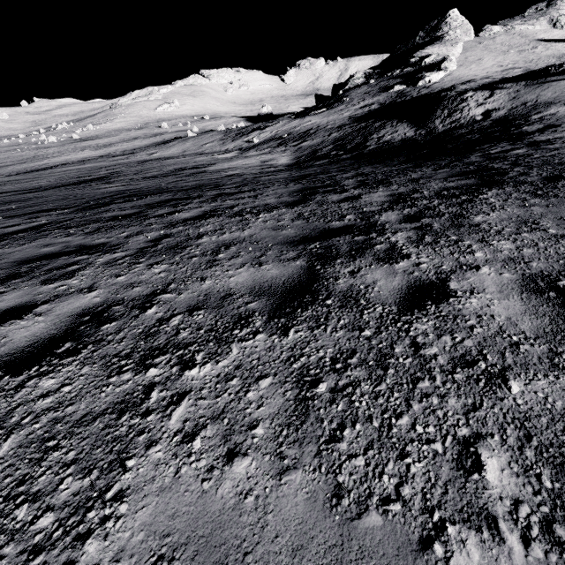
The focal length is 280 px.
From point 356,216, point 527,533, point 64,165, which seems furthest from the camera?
point 64,165

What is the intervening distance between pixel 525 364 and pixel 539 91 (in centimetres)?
2895

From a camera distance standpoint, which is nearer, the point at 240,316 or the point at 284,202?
the point at 240,316

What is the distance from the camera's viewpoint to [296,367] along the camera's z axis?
192 centimetres

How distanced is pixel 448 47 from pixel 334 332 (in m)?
69.9

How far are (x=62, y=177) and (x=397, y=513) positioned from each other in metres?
32.9

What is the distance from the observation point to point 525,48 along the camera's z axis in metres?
46.1

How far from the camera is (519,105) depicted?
1959cm

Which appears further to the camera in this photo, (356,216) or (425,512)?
(356,216)

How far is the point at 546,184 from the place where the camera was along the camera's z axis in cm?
545

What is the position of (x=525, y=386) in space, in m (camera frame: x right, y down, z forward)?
(1.39, 0.59, 1.62)

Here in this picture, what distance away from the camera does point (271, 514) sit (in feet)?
3.95

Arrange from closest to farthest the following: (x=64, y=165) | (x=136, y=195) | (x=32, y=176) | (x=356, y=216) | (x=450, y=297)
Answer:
(x=450, y=297) < (x=356, y=216) < (x=136, y=195) < (x=32, y=176) < (x=64, y=165)

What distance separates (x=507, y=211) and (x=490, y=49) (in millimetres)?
66536

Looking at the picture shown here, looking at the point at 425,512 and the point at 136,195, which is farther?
the point at 136,195

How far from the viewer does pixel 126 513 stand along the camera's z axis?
1.26m

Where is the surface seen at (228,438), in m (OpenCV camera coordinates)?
(-0.29, 0.84, 1.52)

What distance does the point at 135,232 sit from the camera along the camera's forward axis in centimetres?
527

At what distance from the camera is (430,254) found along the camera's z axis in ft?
10.5

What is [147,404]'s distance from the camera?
5.78ft

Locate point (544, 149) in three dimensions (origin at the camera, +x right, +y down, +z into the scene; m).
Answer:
(8.56, -4.34, 9.23)

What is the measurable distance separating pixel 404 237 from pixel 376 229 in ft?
1.66

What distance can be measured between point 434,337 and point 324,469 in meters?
1.23
